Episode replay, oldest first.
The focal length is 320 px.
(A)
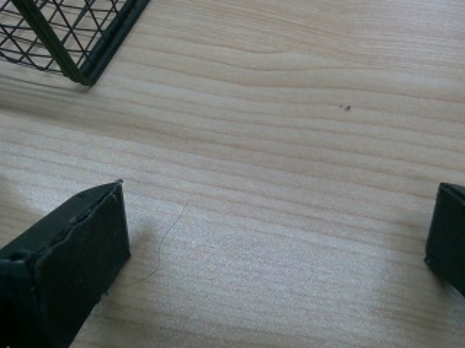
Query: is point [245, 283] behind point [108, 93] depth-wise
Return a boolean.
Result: False
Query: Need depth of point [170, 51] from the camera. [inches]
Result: Around 5.4 in
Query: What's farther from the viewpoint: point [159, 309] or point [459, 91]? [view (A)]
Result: Point [459, 91]
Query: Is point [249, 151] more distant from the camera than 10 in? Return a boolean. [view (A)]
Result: False
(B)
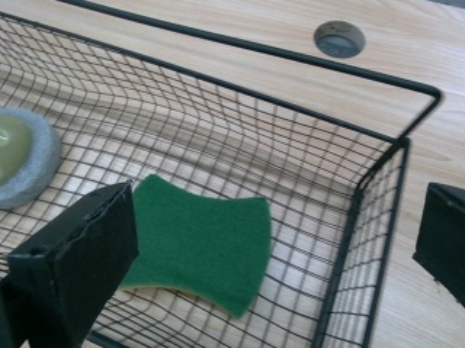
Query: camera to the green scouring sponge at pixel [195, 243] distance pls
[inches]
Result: Around 7.8 in
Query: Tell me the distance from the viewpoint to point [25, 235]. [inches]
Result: Around 9.3 in
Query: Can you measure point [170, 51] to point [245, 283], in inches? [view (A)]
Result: Around 4.0 in
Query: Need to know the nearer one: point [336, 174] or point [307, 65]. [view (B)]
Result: Point [336, 174]
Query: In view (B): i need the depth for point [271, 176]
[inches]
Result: Around 9.6 in
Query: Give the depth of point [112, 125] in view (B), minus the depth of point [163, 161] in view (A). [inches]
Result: 6.3 in
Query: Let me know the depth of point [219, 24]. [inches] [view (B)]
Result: Around 12.3 in
